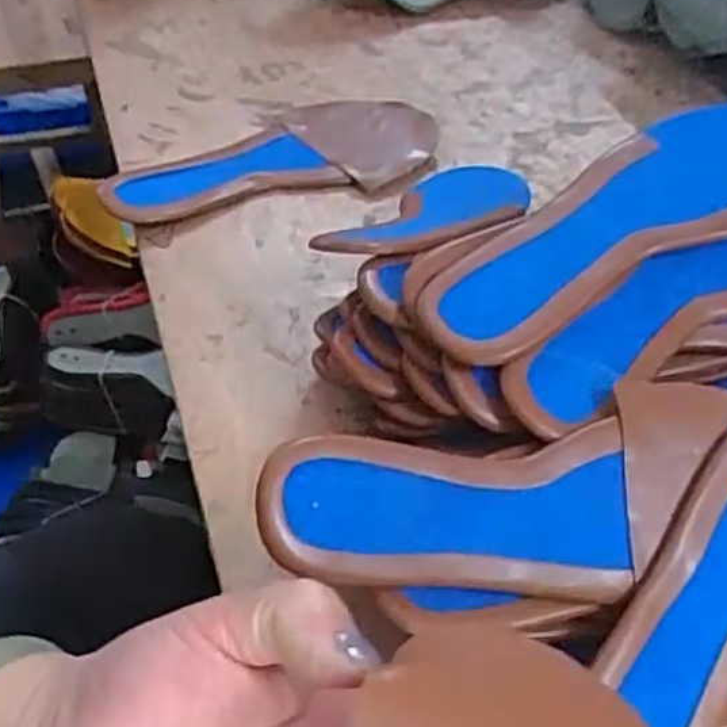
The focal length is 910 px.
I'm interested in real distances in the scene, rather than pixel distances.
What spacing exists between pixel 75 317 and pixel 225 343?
2.292ft

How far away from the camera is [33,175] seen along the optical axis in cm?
159.5

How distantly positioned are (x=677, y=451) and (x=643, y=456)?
15 mm

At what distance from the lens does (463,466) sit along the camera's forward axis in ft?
1.146

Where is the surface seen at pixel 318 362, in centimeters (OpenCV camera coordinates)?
(-2.3, 0.0, 46.5)

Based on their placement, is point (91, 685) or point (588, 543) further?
point (588, 543)

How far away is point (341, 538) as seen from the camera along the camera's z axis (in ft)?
1.035

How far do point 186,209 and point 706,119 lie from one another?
0.288 meters

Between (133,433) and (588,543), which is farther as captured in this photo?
(133,433)

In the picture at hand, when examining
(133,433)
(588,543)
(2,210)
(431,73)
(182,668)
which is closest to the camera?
(182,668)

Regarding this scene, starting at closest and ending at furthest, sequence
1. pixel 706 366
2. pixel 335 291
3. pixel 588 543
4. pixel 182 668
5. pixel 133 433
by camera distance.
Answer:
pixel 182 668
pixel 588 543
pixel 706 366
pixel 335 291
pixel 133 433

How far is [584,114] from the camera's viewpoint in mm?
671

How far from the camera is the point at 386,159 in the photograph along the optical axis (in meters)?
0.603

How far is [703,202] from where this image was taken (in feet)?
1.400

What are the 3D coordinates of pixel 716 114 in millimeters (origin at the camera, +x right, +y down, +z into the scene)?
(165, -116, 445)

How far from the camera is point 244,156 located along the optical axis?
594mm

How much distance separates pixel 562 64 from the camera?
2.333 ft

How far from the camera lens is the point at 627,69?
708 mm

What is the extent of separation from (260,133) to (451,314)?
28.8cm

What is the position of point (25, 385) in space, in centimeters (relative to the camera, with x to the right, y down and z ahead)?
(-45.1, 2.9, 118.8)

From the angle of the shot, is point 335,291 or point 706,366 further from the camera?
point 335,291

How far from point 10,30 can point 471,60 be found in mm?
853

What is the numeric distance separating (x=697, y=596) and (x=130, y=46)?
1.871ft
